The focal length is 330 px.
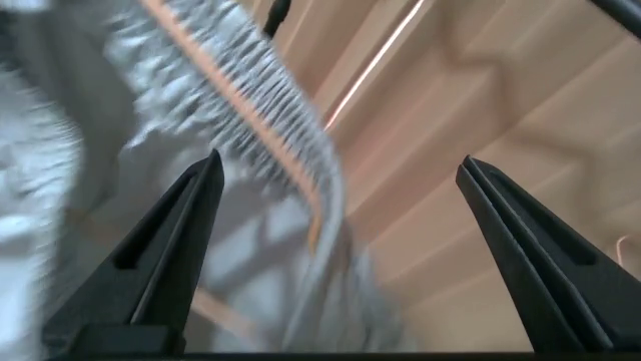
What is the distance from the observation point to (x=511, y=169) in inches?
22.96

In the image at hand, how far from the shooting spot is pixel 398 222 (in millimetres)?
805

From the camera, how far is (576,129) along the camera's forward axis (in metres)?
0.495

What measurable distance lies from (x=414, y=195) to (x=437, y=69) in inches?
10.94

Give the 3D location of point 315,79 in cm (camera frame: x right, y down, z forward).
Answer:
(-0.7, -27.7, 86.5)

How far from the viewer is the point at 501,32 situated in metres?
0.529

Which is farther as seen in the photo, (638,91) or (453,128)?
(453,128)

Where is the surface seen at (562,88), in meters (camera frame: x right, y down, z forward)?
(0.376, -0.146, 0.491)

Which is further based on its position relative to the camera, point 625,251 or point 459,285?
point 459,285

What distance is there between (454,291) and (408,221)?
190mm

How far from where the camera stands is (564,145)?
513 millimetres

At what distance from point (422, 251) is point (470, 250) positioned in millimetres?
116

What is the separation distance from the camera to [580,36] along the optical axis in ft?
1.508

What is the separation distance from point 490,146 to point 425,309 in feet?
1.483

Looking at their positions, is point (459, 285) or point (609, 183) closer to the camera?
point (609, 183)

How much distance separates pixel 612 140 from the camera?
46.6cm

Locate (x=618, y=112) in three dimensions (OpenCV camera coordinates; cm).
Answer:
(42.7, -10.1, 45.3)

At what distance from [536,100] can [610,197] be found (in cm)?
18.3

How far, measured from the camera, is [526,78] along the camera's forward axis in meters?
0.522

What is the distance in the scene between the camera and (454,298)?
2.470 ft

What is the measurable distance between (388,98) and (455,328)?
565 millimetres
